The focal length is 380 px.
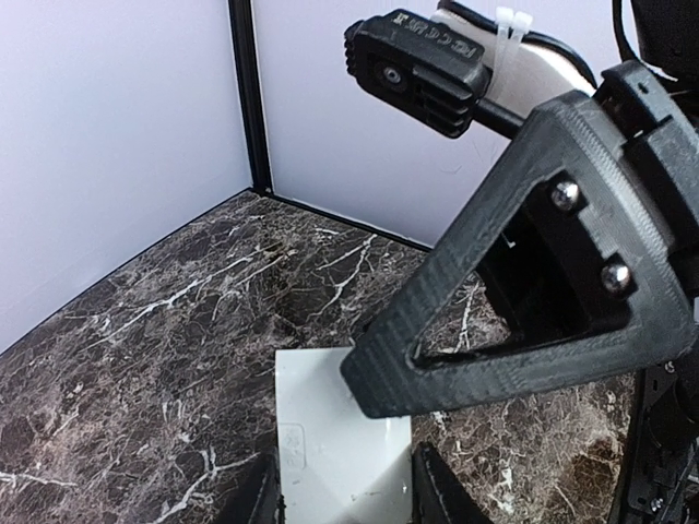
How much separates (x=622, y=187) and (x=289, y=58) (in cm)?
63.9

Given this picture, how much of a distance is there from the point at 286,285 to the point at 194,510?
0.299 m

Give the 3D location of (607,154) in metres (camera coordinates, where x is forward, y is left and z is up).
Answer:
(0.063, -0.057, 0.023)

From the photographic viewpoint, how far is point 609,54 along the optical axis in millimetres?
305

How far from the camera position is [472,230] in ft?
0.243

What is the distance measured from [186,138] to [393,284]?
436 mm

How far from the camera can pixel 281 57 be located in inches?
23.22

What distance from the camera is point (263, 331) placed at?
0.424 metres

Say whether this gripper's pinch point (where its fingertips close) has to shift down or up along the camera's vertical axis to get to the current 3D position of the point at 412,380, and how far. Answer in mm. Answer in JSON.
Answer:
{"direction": "up", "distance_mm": 29}

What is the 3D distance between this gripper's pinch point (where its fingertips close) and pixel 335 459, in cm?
0.5

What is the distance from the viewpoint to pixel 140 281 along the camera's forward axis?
504 millimetres

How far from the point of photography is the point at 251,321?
436 millimetres

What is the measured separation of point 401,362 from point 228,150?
694 mm

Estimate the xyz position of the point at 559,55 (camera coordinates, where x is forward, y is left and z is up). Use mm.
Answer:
(98, -74, 70)

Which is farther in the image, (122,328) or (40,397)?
(122,328)

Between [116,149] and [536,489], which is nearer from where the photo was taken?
[536,489]

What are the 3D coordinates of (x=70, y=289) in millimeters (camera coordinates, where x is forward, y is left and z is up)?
(494, 434, -42)

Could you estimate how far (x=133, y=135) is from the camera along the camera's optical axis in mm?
510

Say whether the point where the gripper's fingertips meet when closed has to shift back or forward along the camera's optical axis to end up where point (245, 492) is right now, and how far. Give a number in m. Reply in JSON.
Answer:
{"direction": "back", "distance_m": 0.019}

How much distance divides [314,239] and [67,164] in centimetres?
39.7

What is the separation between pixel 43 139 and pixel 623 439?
78.8 centimetres

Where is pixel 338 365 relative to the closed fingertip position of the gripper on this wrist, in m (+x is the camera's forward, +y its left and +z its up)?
(0.005, 0.003, 0.027)

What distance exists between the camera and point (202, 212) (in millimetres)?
687

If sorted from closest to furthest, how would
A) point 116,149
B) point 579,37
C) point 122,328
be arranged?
point 579,37, point 122,328, point 116,149

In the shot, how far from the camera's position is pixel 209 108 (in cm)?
61.1

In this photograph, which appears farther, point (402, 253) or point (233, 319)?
point (402, 253)

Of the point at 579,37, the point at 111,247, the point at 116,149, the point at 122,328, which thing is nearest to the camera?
the point at 579,37
